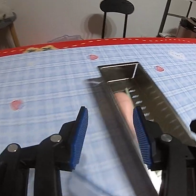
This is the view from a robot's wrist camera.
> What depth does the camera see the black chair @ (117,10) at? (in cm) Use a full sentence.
The camera is separated from the black chair @ (117,10) by 88.9 cm.
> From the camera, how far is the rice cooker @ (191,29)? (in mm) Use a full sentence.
The range from the camera to the rice cooker @ (191,29) is 988 mm.
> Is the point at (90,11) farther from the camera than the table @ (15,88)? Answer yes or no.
yes
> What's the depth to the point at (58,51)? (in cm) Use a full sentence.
Relative to the camera, the point at (58,51) sits at a depth of 38.6 cm.
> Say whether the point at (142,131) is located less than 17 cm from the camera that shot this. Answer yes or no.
yes
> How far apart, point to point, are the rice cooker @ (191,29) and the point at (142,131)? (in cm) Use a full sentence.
A string stretched from the rice cooker @ (191,29) to the point at (142,131) would measure 133.6 cm.
